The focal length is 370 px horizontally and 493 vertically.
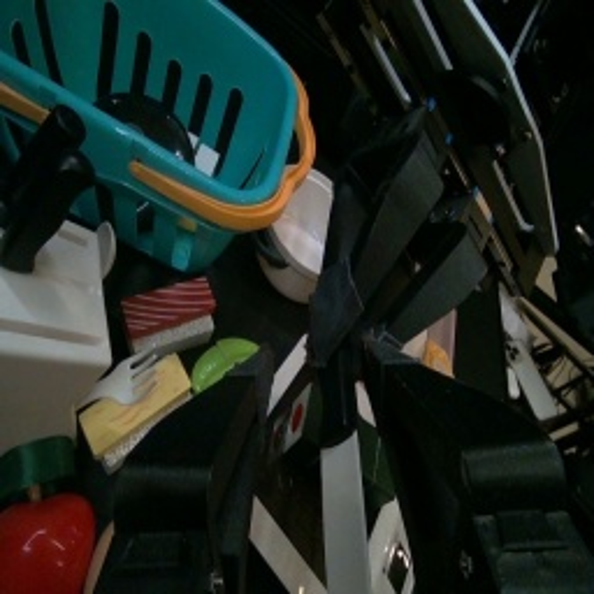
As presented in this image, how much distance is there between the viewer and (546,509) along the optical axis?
0.071 metres

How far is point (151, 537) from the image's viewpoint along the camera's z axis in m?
0.070

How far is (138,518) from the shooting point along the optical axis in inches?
2.74

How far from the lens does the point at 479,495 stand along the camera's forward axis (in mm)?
70
